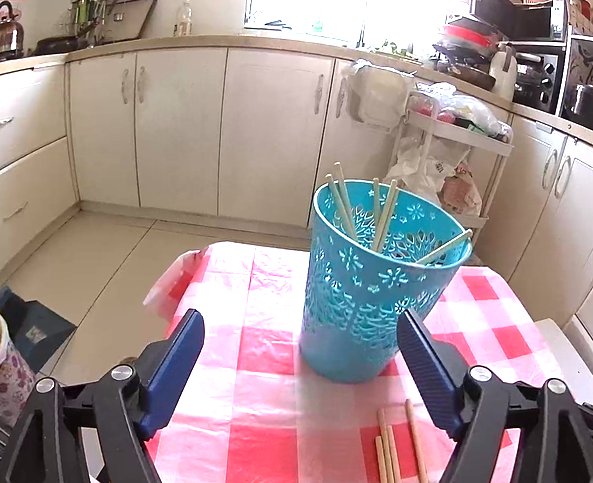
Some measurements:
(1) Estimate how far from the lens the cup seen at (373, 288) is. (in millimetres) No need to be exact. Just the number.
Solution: 185
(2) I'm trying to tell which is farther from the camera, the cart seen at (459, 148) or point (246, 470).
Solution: cart seen at (459, 148)
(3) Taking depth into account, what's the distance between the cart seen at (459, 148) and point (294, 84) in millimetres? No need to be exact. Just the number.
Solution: 577
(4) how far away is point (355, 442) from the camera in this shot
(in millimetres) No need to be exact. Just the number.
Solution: 206
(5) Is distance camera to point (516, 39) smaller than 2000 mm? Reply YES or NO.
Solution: YES
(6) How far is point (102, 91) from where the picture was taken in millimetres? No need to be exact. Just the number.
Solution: 880
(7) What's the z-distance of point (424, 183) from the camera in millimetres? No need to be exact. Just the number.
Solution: 814
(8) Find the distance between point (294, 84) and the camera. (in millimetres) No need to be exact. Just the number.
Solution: 905
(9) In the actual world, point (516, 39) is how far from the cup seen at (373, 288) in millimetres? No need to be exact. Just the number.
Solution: 1698
